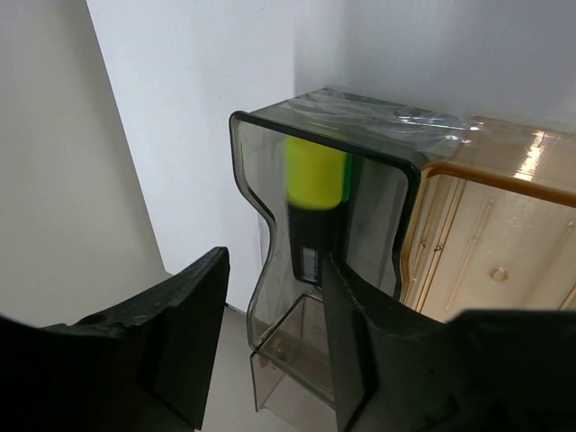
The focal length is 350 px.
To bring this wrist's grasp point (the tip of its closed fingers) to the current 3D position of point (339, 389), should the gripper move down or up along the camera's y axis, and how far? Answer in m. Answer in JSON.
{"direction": "down", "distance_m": 0.030}

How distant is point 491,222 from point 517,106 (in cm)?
5.5

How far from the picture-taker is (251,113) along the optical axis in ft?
0.455

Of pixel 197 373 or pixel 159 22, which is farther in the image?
pixel 159 22

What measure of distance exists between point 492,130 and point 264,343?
7.10 inches

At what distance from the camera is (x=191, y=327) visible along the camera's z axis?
3.85 inches

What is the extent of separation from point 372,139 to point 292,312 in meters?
0.165

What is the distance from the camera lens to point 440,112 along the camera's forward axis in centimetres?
15.9

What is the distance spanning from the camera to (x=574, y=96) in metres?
0.130

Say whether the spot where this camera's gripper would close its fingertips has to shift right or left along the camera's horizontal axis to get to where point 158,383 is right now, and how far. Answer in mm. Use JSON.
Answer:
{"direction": "left", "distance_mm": 21}

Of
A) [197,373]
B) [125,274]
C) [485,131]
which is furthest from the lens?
[125,274]

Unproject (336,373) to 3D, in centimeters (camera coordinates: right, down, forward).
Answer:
(1.4, 4.6, 10.5)

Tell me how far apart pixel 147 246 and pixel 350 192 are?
0.269 meters

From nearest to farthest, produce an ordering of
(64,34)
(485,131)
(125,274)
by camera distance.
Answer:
(485,131), (64,34), (125,274)

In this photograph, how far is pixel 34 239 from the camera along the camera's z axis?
0.282 m

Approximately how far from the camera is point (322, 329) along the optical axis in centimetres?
24.4

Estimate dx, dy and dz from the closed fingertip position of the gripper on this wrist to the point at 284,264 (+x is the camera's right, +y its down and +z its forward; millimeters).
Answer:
(4, 13, 82)

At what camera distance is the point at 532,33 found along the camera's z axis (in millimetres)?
128

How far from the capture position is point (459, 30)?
0.457ft

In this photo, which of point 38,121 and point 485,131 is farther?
point 38,121

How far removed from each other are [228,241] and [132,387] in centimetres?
23.8

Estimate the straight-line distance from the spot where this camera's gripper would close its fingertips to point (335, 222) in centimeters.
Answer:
6.1

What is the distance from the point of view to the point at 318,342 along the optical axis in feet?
0.775

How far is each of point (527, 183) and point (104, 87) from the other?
0.307 m

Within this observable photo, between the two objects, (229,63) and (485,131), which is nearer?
(485,131)

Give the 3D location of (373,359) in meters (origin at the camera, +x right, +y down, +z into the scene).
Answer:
(0.014, 0.023, 0.059)

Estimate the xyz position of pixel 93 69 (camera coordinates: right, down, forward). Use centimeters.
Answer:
(-15.8, -12.1, 28.3)
